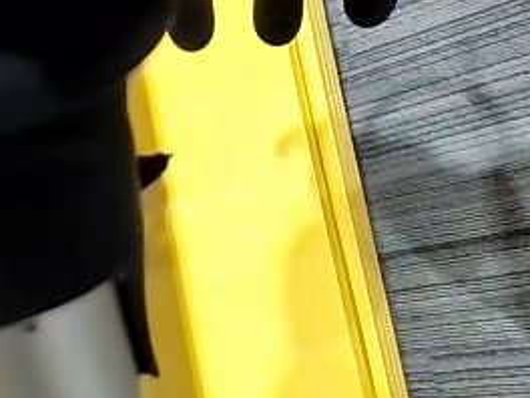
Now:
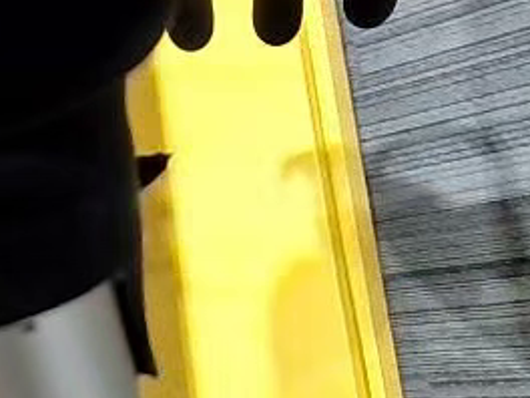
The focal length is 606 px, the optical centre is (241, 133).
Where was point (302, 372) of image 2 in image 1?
[304, 359]
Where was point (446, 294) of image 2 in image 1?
[444, 269]
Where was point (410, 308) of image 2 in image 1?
[408, 285]
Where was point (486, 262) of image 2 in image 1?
[482, 236]
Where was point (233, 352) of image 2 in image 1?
[236, 342]
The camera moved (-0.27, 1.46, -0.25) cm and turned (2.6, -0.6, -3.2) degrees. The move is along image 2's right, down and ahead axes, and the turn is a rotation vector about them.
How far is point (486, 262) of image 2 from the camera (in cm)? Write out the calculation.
In image 1: (482, 236)
Lens distortion: small
With the camera's turn undone = (482, 236) rotated by (-2.6, 0.6, 3.2) degrees = (485, 279)
Disparity in y = 279 - 262 = 17 px
Pixels from centre = 279 - 133 = 146 px
Depth = (focal length · move down - pixels from centre · move ahead) / disparity = (606 · 1.46 - 146 · (-0.25)) / 17 = (884.76 - (-36.5)) / 17 = 921.26 / 17 = 54.2 cm
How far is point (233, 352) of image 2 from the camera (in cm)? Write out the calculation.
In image 1: (236, 342)
Lens distortion: small
With the camera's turn undone = (236, 342) rotated by (-2.6, 0.6, 3.2) degrees = (230, 373)
Disparity in y = 373 - 352 = 21 px
Pixels from centre = 373 - 133 = 240 px
Depth = (focal length · move down - pixels from centre · move ahead) / disparity = (606 · 1.46 - 240 · (-0.25)) / 21 = (884.76 - (-60)) / 21 = 944.76 / 21 = 45.0 cm
